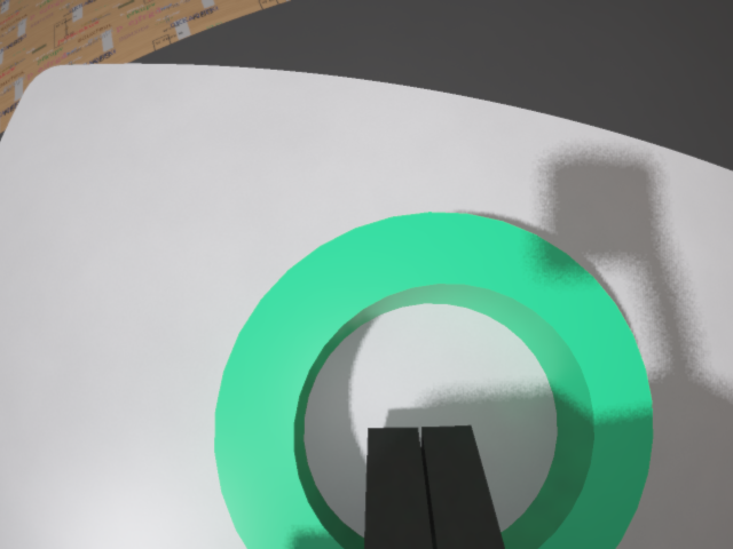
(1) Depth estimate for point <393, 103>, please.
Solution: About 15.8 cm
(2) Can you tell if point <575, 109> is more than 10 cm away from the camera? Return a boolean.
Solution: True
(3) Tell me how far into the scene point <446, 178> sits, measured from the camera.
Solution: About 15.0 cm
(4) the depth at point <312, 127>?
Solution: About 15.4 cm
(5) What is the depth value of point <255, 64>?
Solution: About 16.3 cm
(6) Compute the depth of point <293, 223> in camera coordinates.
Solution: About 14.5 cm
